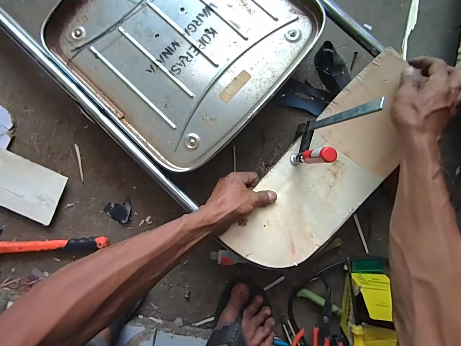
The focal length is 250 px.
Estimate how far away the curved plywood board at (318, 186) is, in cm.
43.2
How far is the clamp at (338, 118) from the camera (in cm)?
37.7
